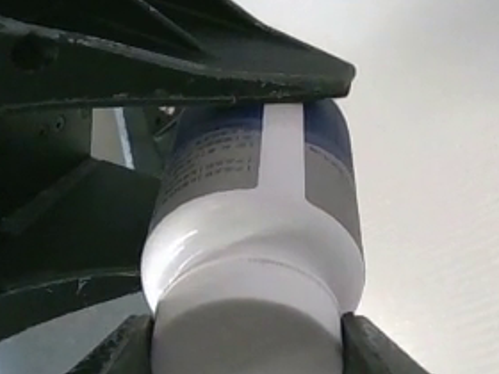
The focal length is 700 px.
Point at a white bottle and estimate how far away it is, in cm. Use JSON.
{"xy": [253, 273], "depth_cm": 13.3}
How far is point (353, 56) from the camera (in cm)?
41.5
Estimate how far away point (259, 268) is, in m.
0.133
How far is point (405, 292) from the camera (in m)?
0.391
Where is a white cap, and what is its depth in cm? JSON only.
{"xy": [245, 330], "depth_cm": 13.4}
